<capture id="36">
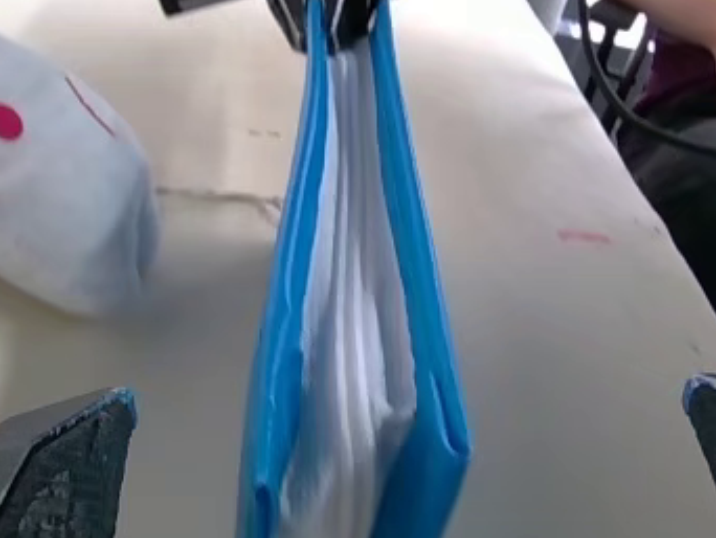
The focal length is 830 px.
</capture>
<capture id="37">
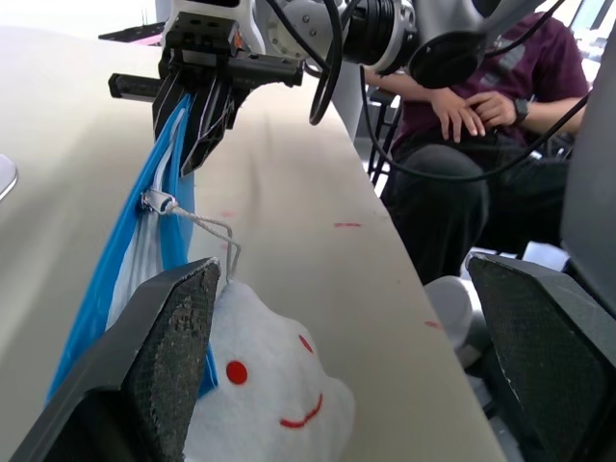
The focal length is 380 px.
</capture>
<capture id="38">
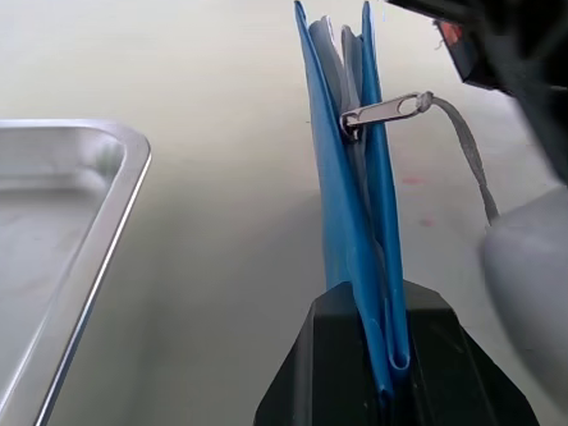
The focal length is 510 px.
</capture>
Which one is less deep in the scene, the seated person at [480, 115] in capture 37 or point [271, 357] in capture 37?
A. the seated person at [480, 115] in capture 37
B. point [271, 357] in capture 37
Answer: B. point [271, 357] in capture 37
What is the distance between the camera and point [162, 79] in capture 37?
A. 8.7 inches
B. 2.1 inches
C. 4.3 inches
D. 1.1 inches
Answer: A. 8.7 inches
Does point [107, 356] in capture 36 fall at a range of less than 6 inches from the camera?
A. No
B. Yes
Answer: A. No
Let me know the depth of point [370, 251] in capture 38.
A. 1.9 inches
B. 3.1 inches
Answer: B. 3.1 inches
